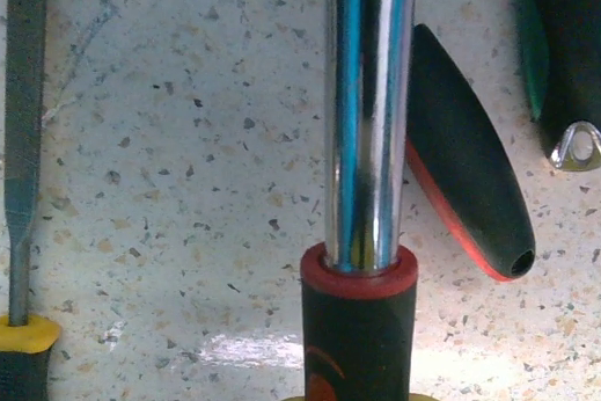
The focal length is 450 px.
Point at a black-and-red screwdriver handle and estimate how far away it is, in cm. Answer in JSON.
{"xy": [357, 316], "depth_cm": 6.4}
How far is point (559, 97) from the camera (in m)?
0.11
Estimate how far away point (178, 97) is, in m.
0.11
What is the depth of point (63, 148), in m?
0.11
